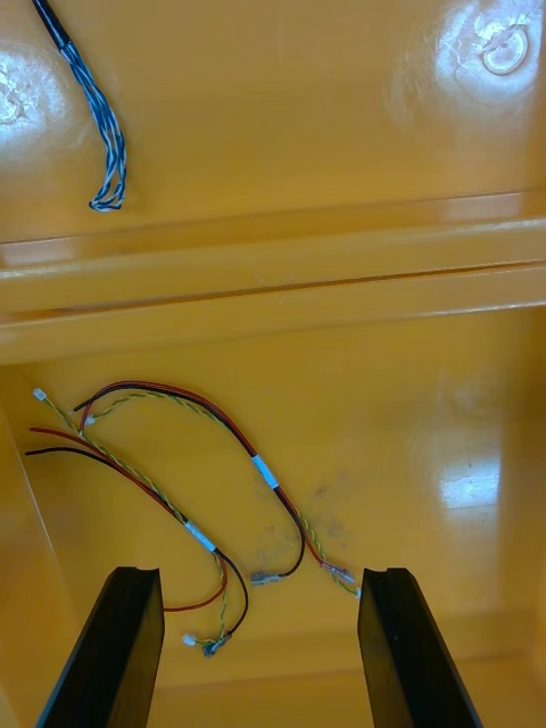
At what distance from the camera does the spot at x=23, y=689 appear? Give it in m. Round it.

Looks like 0.23 m.

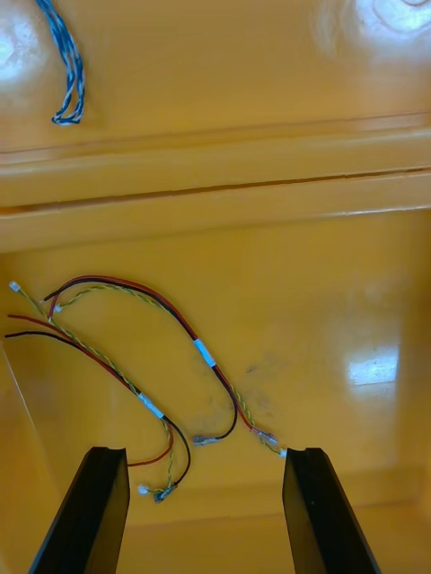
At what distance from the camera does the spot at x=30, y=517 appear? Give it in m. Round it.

Looks like 0.25 m.

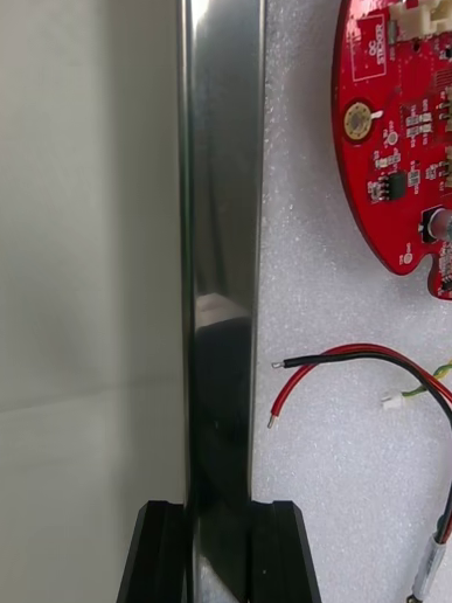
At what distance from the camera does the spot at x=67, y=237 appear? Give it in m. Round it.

Looks like 0.12 m.

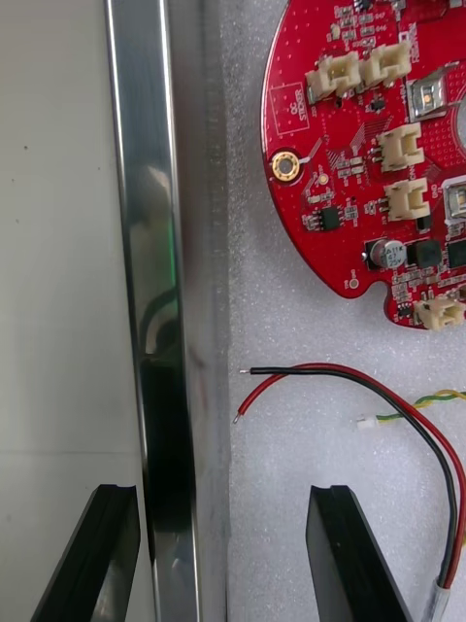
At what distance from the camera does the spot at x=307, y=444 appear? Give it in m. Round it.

Looks like 0.11 m.

